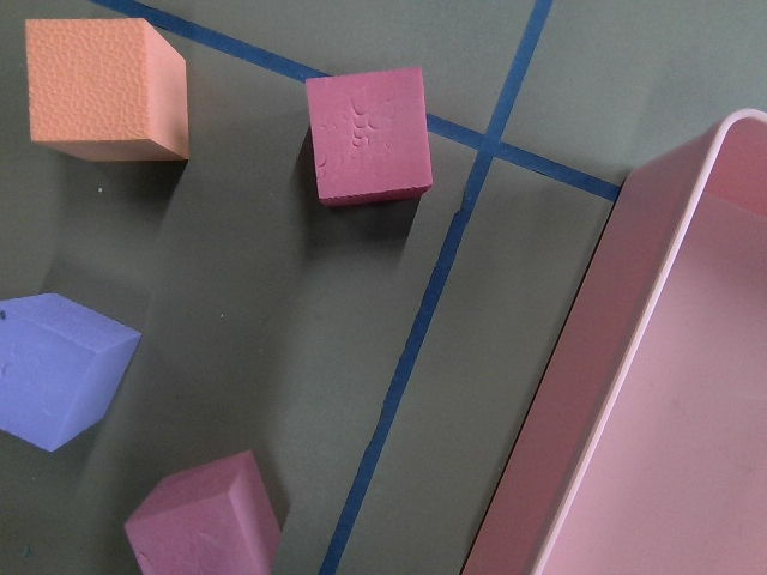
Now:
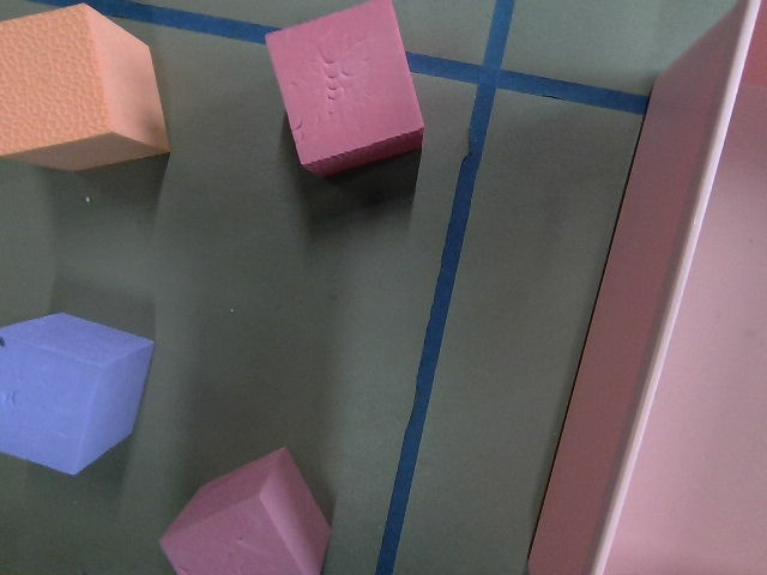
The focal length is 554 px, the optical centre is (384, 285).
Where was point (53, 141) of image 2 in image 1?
[90, 137]
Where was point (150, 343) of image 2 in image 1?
[138, 335]
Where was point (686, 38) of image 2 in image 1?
[658, 144]
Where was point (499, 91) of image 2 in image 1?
[495, 160]
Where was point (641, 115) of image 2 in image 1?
[612, 202]
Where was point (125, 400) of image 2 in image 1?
[106, 386]
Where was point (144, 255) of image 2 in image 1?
[146, 251]
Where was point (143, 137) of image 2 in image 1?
[171, 145]
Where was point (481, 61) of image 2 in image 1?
[484, 131]
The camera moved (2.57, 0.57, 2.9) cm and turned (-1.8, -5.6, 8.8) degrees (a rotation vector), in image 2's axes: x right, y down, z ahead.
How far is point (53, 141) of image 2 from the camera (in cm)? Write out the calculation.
Match in image 1: (90, 137)
Lens distortion: small
Corrected for the turn = (90, 137) rotated by (1.8, 5.6, -8.8) degrees = (135, 167)
Parallax in x = 135 − 53 = 82 px
Pixels from centre = 135 − 384 = -249 px
Depth = (focal length × move right − pixels from centre × move ahead) ÷ parallax = (554 × 2.57 − (-249) × 2.9) ÷ 82 = (1423.78 − (-722.1)) ÷ 82 = 2145.88 ÷ 82 = 26.2 cm
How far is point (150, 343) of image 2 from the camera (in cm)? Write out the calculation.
Match in image 1: (138, 335)
Lens distortion: small
Corrected for the turn = (138, 335) rotated by (1.8, 5.6, -8.8) degrees = (209, 348)
Parallax in x = 209 − 150 = 59 px
Pixels from centre = 209 − 384 = -175 px
Depth = (focal length × move right − pixels from centre × move ahead) ÷ parallax = (554 × 2.57 − (-175) × 2.9) ÷ 59 = (1423.78 − (-507.5)) ÷ 59 = 1931.28 ÷ 59 = 32.7 cm
